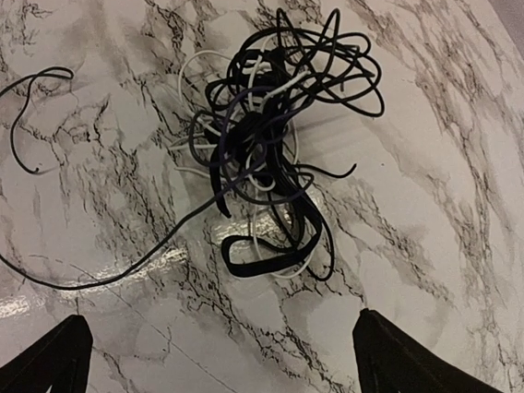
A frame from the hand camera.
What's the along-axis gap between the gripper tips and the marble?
Only counting the approach direction, the marble is forward of the fingertip plane by 97 mm.
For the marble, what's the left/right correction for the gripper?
The off-center distance of the marble from the gripper centerline is 145 mm right.
